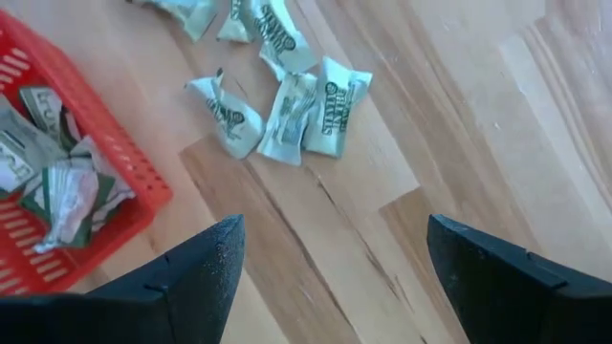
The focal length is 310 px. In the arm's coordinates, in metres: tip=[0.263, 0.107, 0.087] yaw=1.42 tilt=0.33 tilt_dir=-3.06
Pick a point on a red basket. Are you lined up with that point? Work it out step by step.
Red basket: pixel (34, 63)
Where the gripper would land: (339, 195)
Gap right in the image: about -0.154 m
Gap up in the image: about 0.073 m
Image right, in the arm's axes = (cos(yaw), sin(yaw)) = (cos(1.42), sin(1.42)) = (0.150, 0.989)
Image up, in the arm's axes = (-sin(yaw), cos(yaw)) = (-0.989, 0.150)
Move = gap right * image right + gap up * image up = -0.154 * (0.150, 0.989) + 0.073 * (-0.989, 0.150) = (-0.095, -0.141) m
Target = tip + move = (0.263, 0.107) + (-0.095, -0.141) = (0.168, -0.034) m
Distance to move = sqrt((-0.095)^2 + (-0.141)^2) = 0.170 m
Lined up (within 0.02 m)? 0.170 >= 0.02, so no
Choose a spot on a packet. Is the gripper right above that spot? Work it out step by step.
Packet: pixel (342, 84)
Where the gripper would land: (339, 195)
Gap right in the image: about 0.002 m
Gap up in the image: about 0.072 m
Image right, in the arm's axes = (cos(yaw), sin(yaw)) = (cos(1.42), sin(1.42)) = (0.150, 0.989)
Image up, in the arm's axes = (-sin(yaw), cos(yaw)) = (-0.989, 0.150)
Move = gap right * image right + gap up * image up = 0.002 * (0.150, 0.989) + 0.072 * (-0.989, 0.150) = (-0.071, 0.013) m
Target = tip + move = (0.263, 0.107) + (-0.071, 0.013) = (0.192, 0.120) m
Distance to move = sqrt((-0.071)^2 + 0.013^2) = 0.072 m
Lined up (within 0.02 m)? 0.072 >= 0.02, so no
